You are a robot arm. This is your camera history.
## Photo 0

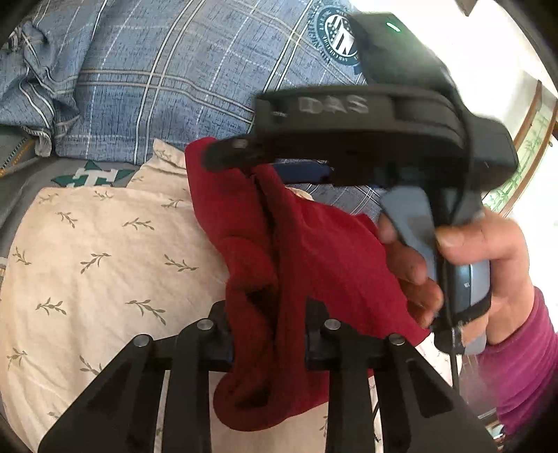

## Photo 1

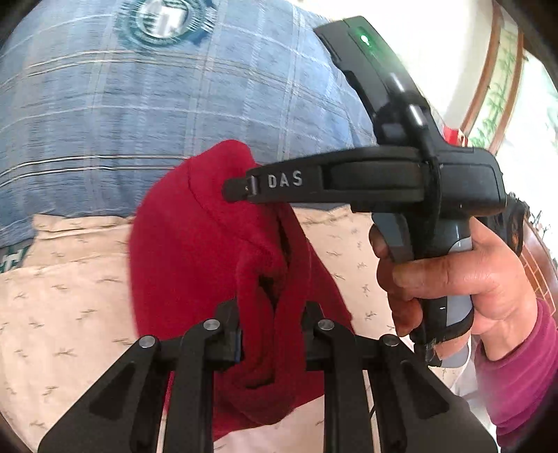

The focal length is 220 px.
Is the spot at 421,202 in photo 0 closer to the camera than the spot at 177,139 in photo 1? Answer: yes
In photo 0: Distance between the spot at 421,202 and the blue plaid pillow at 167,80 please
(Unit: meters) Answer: about 0.273 metres
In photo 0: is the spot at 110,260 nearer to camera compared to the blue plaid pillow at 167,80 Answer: yes
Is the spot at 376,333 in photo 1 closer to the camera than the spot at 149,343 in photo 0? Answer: no
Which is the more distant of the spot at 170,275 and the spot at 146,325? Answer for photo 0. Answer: the spot at 170,275
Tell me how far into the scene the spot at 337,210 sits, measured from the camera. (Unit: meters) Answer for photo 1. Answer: about 0.476 metres
